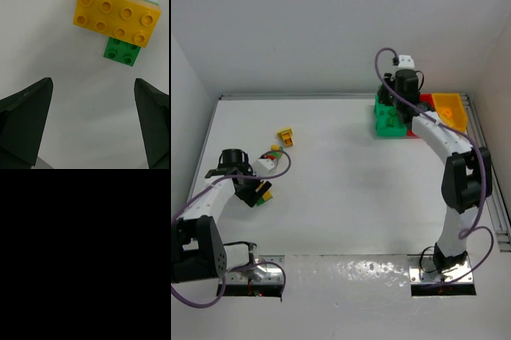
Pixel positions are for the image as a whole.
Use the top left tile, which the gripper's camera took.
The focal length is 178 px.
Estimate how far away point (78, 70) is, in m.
0.206
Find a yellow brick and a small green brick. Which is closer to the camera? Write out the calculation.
Yellow brick: pixel (117, 14), depth ≈ 13.5 cm
Small green brick: pixel (121, 52), depth ≈ 17.2 cm
Compare the depths: 13.5 < 17.2
Answer: yellow brick
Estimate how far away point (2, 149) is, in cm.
7.5
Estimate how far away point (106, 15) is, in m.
0.137
